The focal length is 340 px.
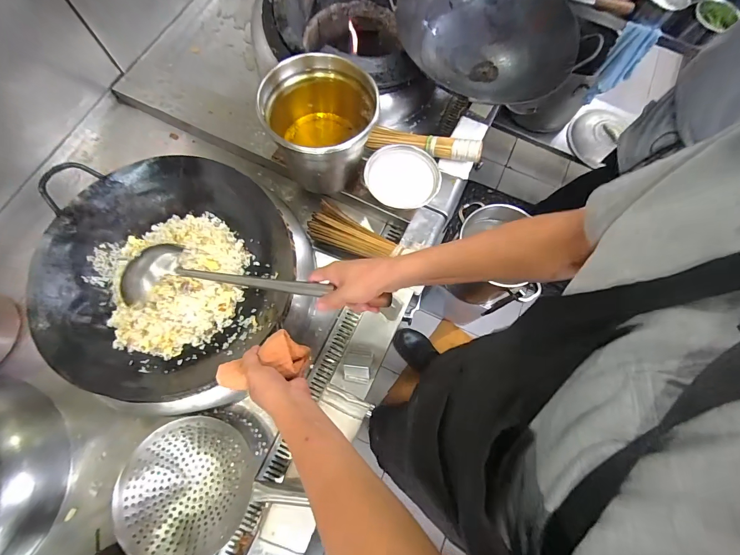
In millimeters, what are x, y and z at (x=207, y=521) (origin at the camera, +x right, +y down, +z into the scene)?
(-299, 447, 623)

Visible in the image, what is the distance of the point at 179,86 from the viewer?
89.6 cm

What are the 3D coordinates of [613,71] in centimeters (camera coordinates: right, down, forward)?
(77.5, -65.5, 108.0)

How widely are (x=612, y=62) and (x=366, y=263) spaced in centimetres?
117.1

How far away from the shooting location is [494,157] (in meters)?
1.688

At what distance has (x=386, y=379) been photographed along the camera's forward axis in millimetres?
1422

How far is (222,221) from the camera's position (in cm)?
70.2

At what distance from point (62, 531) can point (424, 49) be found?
4.165 feet

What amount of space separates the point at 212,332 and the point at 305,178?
38.5 centimetres

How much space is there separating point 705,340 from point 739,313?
20 millimetres

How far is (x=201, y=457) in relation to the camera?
67.7cm

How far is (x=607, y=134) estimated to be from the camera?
4.756 ft

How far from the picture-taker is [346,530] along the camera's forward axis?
313mm

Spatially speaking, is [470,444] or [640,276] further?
[470,444]

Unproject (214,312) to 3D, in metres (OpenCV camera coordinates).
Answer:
(-0.298, 0.067, 0.653)

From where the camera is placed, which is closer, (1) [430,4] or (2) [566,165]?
(1) [430,4]

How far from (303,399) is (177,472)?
0.402m

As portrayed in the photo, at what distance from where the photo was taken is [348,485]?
0.358 metres

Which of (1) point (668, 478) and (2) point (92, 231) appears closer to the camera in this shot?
(1) point (668, 478)

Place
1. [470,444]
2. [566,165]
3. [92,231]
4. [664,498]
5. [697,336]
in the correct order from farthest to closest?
[566,165]
[92,231]
[470,444]
[697,336]
[664,498]

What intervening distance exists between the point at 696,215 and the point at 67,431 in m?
1.076

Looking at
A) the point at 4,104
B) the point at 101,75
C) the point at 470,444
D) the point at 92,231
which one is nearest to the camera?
the point at 470,444

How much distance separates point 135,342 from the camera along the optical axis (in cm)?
61.5
